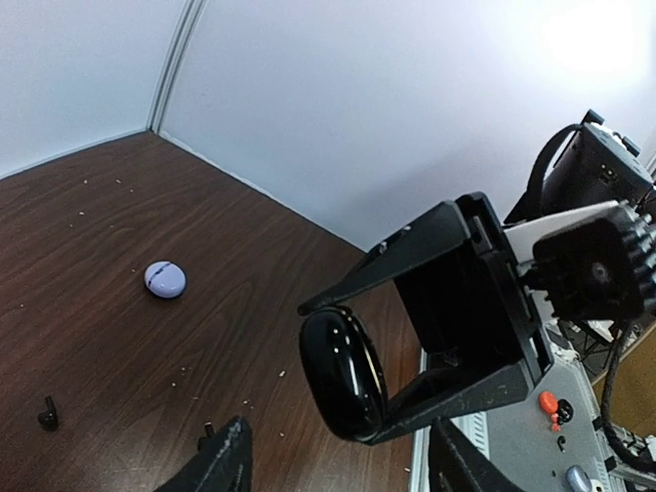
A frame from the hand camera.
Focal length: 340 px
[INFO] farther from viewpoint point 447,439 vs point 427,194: Point 427,194.
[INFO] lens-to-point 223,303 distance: 41.5 cm.
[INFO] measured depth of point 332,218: 74.3 cm.
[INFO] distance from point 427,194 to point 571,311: 59.6 cm.
